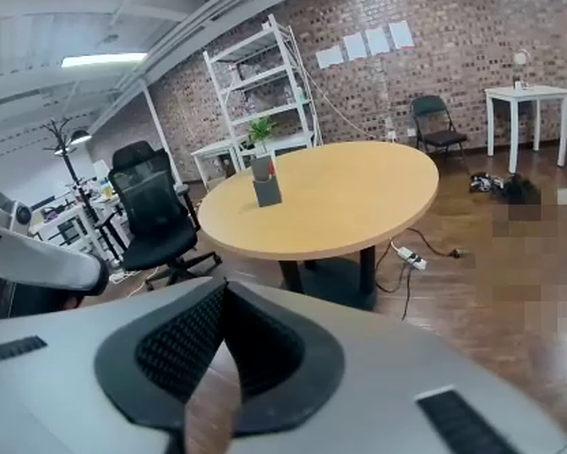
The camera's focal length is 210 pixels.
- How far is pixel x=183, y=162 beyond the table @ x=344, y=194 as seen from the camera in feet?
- 9.8 feet
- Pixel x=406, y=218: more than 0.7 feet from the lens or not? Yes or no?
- yes
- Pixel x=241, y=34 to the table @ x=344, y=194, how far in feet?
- 9.3 feet
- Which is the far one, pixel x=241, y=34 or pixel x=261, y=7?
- pixel x=241, y=34
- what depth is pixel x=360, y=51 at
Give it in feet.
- 5.9 feet
